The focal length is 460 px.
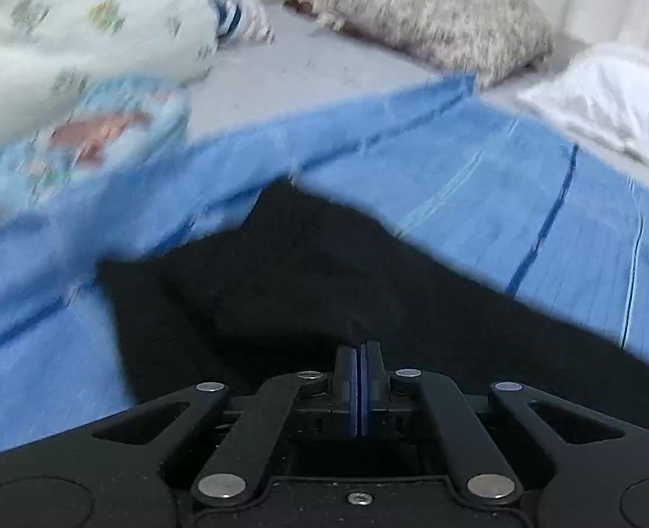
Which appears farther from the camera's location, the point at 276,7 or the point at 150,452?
the point at 276,7

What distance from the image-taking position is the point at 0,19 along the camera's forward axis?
303 millimetres

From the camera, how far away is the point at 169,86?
0.389m

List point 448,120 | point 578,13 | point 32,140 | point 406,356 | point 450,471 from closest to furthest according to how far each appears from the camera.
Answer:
1. point 450,471
2. point 406,356
3. point 32,140
4. point 448,120
5. point 578,13

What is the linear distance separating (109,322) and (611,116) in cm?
88.9

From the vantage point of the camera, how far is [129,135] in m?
0.312

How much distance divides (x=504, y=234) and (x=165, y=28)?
43.2 centimetres

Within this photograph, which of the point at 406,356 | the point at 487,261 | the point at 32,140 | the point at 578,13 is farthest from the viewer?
the point at 578,13

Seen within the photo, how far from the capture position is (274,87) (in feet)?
1.993

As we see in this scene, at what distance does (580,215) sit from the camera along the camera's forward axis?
43.3cm

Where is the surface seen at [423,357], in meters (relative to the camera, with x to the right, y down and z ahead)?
(0.055, 0.053, 0.252)

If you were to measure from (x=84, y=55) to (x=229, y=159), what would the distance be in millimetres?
210

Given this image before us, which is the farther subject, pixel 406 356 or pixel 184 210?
pixel 184 210

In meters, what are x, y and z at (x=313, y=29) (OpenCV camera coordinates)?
(-0.033, -0.556, 0.993)

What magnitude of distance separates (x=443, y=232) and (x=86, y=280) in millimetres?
274

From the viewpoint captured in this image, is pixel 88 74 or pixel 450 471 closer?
pixel 450 471

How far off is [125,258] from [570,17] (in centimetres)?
147.3

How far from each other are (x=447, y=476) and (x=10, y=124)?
0.437 metres

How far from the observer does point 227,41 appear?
0.750 m

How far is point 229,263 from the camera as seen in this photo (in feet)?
0.891

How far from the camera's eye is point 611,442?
0.063m

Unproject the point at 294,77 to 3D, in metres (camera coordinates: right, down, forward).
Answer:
(-0.049, -0.280, 0.652)

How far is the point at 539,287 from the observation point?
0.334m
